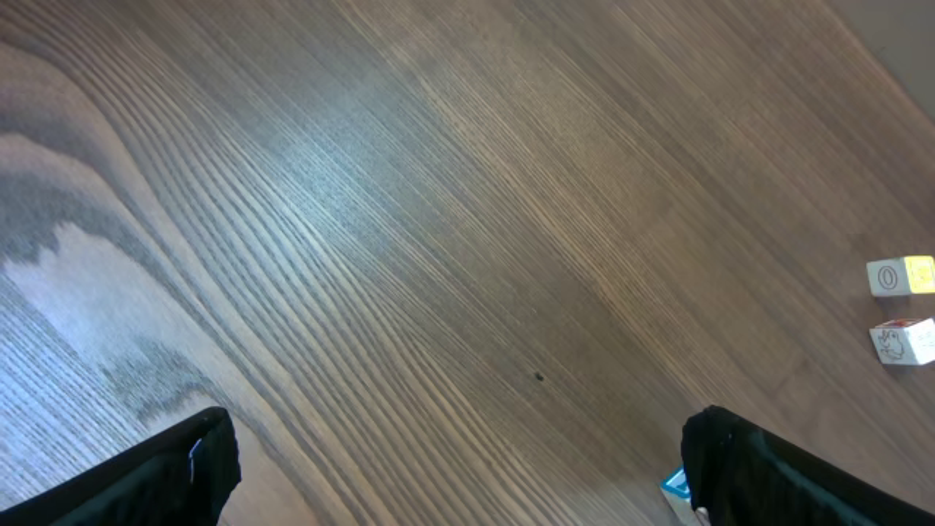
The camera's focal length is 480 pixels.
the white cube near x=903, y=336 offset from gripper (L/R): 34.1cm to the right
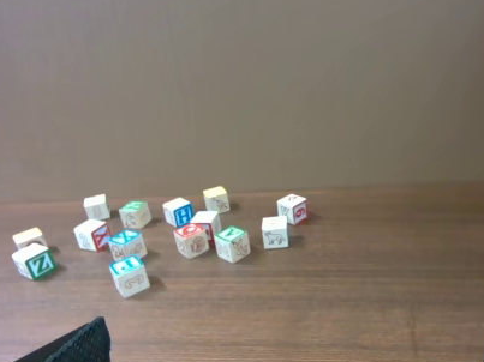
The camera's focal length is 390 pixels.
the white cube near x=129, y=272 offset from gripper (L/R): 18.0cm to the left
